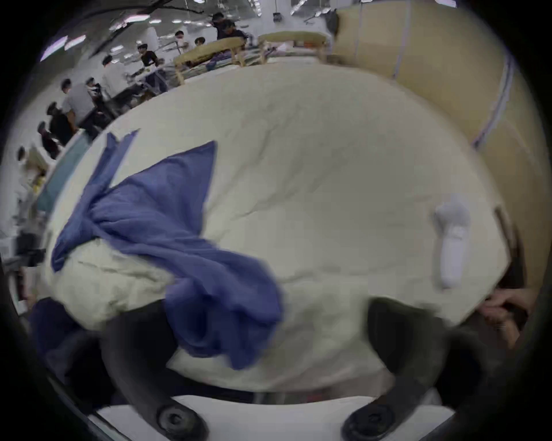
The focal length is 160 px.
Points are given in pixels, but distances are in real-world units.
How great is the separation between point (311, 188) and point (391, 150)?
0.648 ft

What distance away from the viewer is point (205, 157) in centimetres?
22.5

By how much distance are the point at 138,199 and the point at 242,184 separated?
0.516 ft

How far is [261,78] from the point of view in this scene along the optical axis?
0.428 m

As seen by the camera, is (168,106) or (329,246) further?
(168,106)

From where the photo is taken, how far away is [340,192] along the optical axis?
189mm

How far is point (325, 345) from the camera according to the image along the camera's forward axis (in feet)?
0.372

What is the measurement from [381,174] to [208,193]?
0.247 meters

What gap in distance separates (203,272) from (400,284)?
7.52 inches

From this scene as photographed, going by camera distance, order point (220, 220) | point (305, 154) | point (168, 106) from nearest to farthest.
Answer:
point (220, 220)
point (305, 154)
point (168, 106)

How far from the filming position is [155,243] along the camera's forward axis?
4.62 inches

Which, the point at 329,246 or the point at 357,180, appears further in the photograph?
the point at 357,180

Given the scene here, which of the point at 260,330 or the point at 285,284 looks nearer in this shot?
the point at 260,330

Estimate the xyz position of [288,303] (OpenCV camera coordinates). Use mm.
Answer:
(11, 74, 134)

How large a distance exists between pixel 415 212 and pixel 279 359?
244 mm

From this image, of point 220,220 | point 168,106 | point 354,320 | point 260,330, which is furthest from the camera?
point 168,106

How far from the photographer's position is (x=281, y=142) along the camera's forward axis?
0.233m

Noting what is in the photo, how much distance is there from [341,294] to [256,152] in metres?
0.211

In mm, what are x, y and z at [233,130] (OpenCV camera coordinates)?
(-76, -159, 254)

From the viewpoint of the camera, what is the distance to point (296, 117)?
0.272m

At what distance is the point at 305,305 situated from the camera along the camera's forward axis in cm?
13.3

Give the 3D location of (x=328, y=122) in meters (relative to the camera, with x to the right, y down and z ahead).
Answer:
(0.100, -0.187, 0.264)

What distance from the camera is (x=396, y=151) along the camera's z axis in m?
0.234
